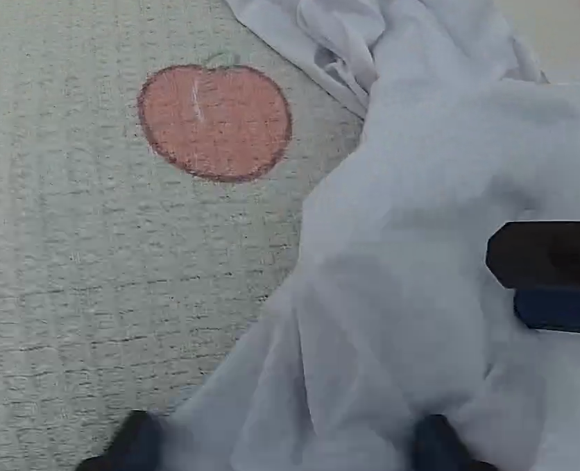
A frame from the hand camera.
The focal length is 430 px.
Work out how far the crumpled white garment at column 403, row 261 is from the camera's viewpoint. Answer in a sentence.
The camera is separated from the crumpled white garment at column 403, row 261 by 13.1 cm.
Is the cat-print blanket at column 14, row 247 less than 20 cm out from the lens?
Yes
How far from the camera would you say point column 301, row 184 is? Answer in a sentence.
Point column 301, row 184 appears at a camera distance of 17.6 cm.
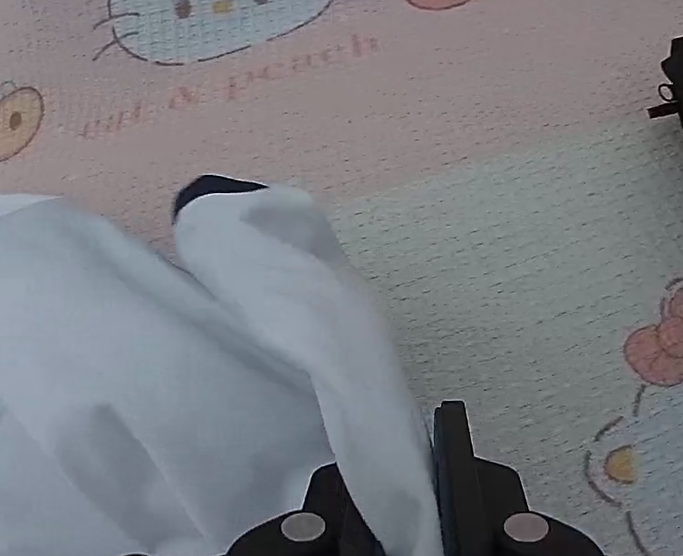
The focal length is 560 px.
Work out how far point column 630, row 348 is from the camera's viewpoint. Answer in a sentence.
The camera is separated from point column 630, row 348 by 19.9 cm.
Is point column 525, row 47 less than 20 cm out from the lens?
No
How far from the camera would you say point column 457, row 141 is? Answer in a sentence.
Point column 457, row 141 appears at a camera distance of 28.5 cm.
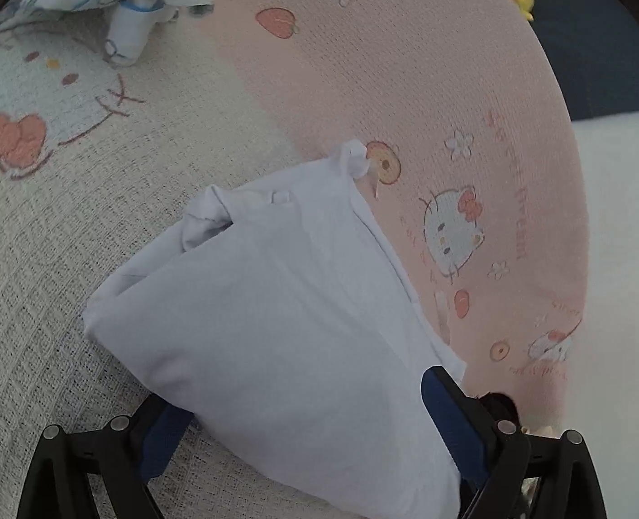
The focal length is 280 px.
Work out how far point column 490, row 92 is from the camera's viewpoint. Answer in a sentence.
The camera is separated from point column 490, row 92 by 32.4 cm.
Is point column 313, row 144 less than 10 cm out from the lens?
No
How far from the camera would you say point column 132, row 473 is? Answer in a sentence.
Point column 132, row 473 appears at a camera distance of 4.0 cm.
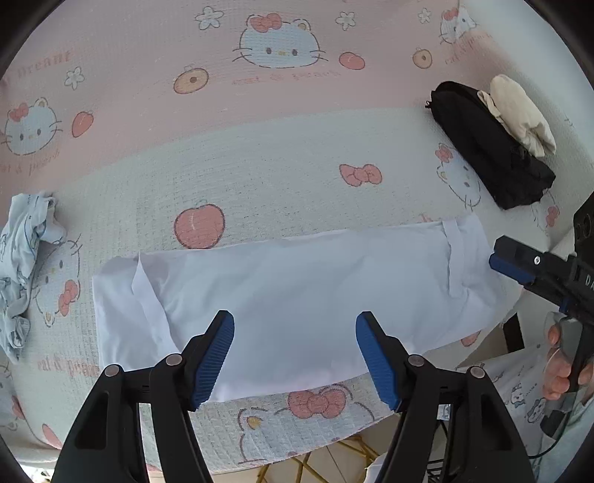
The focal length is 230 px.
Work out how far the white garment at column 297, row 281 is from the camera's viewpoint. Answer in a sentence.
The camera is separated from the white garment at column 297, row 281 by 17.1 cm.
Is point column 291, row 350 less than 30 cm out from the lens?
Yes
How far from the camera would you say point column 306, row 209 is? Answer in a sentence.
Point column 306, row 209 appears at a camera distance of 24.1 cm.
